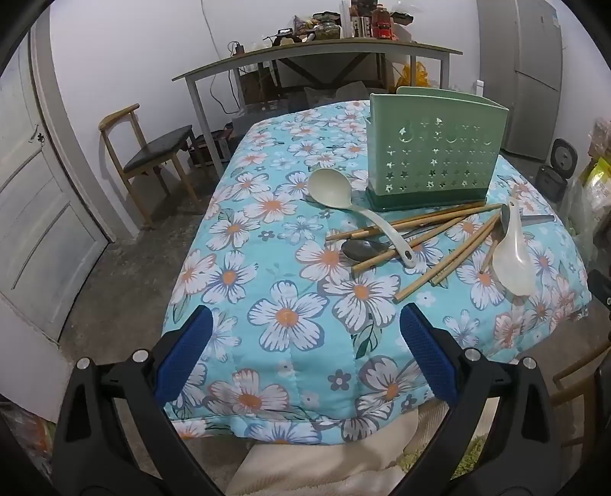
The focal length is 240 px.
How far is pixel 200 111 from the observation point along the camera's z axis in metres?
0.910

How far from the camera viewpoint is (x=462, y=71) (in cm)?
135.6

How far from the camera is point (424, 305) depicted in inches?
7.11

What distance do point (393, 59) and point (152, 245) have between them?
2.206 metres

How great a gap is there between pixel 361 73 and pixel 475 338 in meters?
1.919

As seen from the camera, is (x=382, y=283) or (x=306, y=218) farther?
(x=306, y=218)

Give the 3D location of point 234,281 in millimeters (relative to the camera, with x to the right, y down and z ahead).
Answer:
(-73, 39, 227)

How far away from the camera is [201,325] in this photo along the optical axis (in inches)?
3.79

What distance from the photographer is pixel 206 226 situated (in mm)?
302

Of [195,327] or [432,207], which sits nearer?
[195,327]

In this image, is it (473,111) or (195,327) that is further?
(473,111)

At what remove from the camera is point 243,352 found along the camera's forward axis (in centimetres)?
17.7

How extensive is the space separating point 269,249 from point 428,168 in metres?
0.207

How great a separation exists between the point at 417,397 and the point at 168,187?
171.5 cm

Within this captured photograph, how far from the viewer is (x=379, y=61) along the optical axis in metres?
1.349

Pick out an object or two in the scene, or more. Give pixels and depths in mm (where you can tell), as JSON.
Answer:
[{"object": "white plastic rice scoop", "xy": [510, 267]}, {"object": "white door", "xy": [34, 229]}, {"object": "cream plastic ladle", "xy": [336, 195], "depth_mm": 293}, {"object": "blue flowered cloth", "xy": [267, 267], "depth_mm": 235}]

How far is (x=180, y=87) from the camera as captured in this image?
4.327ft

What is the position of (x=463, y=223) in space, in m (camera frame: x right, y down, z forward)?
(0.191, -0.024, 0.240)
